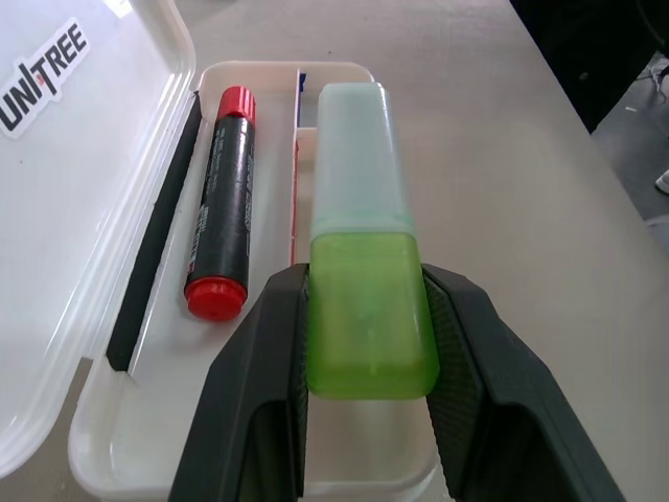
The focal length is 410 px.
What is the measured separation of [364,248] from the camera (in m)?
0.100

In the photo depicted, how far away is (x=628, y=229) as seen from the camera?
6.48 inches

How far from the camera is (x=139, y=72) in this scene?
0.152 meters

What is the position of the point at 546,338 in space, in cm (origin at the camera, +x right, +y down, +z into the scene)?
(6.7, 2.7, 12.8)

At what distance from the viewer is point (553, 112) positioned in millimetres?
223

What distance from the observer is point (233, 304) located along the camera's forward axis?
12.4 cm

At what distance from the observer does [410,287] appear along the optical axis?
3.61 inches

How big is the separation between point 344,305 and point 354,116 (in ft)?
0.296

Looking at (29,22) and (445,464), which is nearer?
(445,464)

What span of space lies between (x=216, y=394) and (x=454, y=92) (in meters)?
0.221

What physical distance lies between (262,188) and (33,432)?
10.9 centimetres

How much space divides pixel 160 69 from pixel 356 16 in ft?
0.643

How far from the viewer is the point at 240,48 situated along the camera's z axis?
266mm

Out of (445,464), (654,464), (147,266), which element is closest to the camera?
(445,464)

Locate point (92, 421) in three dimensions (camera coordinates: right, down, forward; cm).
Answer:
(-5.8, 4.1, 9.8)

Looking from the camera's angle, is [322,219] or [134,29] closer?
[322,219]

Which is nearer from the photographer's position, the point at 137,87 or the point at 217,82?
the point at 137,87

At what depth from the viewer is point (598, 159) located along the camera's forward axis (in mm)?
195

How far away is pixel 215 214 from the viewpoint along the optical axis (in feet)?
0.468

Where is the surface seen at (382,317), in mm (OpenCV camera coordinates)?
(10, 14, 87)

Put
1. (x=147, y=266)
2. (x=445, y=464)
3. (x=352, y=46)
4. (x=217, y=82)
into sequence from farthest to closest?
1. (x=352, y=46)
2. (x=217, y=82)
3. (x=147, y=266)
4. (x=445, y=464)

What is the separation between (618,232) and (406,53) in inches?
6.78

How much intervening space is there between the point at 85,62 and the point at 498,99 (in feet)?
0.660
